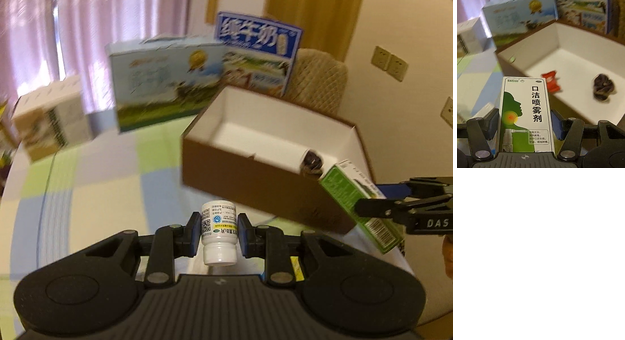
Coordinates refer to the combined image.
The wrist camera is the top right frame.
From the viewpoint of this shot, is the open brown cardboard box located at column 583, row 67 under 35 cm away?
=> Nope
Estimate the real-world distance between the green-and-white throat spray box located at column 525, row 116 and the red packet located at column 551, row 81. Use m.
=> 0.276 m
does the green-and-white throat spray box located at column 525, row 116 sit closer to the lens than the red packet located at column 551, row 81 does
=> Yep
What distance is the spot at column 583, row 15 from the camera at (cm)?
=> 49.2 cm
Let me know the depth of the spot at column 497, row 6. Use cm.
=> 46.5 cm
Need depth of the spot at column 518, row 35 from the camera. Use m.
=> 0.562 m
